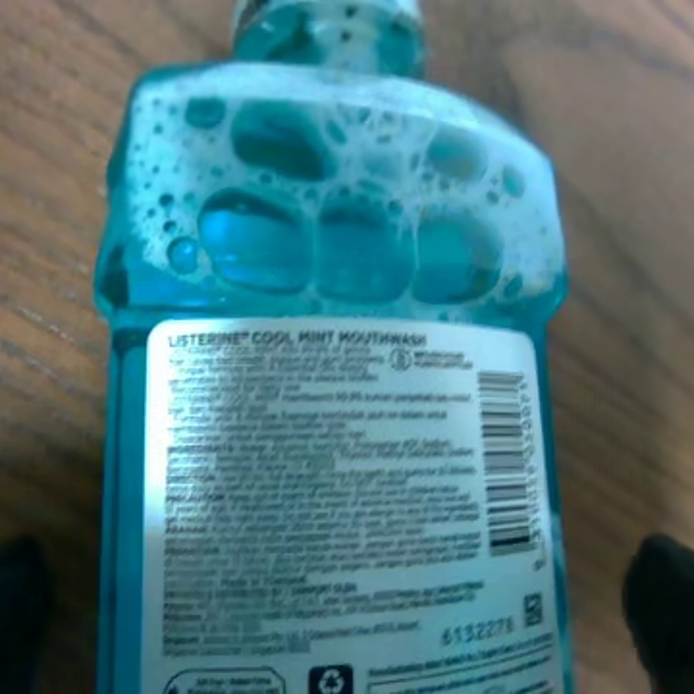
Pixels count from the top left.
Prompt: Determine the displacement, expressed in the gripper frame, that brings the fingertips to the blue mouthwash bottle at (334, 280).
A) 0.1 cm right, 4.5 cm down and 0.5 cm forward
B) 0.1 cm right, 4.5 cm up and 0.5 cm forward
Response: B

